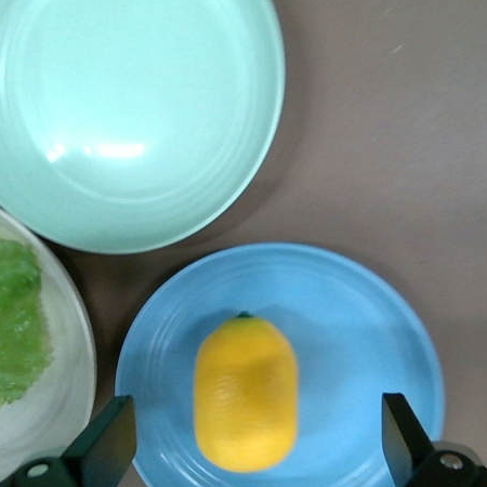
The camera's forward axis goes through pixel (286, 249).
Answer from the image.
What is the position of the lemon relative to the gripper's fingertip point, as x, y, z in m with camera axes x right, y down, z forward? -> (-0.010, 0.015, 0.055)
